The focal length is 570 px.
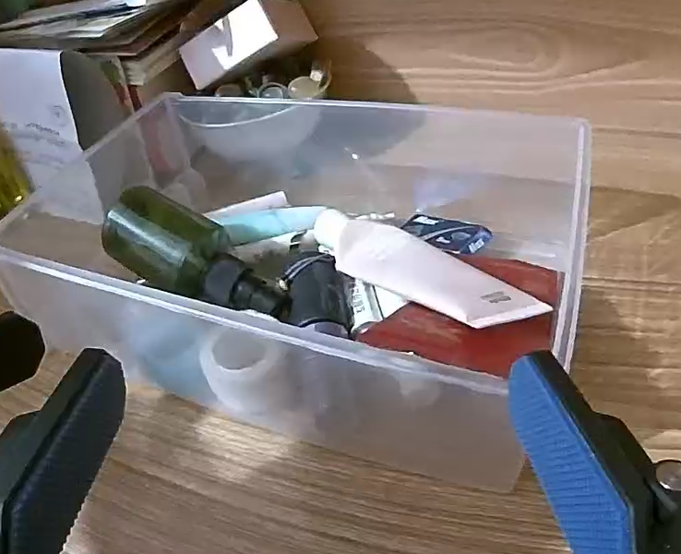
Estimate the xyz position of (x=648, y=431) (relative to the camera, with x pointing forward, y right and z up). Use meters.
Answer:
(0.205, 0.127, -0.067)

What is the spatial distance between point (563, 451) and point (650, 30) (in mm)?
343

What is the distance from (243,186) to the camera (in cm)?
36.3

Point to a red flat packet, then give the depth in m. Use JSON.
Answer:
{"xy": [459, 334], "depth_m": 0.177}

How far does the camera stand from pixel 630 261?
0.918 ft

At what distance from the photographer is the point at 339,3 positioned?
1.241 feet

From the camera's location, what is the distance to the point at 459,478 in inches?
7.99

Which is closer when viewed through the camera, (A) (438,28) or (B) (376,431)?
(B) (376,431)

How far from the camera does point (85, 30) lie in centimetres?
30.8

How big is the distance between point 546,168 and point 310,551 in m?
0.205

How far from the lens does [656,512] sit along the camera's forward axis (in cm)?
7.1

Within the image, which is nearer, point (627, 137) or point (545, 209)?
point (545, 209)

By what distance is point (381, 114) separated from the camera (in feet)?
0.933

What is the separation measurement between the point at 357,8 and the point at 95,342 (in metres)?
0.288

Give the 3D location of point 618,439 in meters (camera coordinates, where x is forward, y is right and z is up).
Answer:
(0.085, 0.046, -0.028)

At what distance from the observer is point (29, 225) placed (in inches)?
10.20

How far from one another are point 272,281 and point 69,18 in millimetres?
253

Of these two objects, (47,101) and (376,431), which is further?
(47,101)
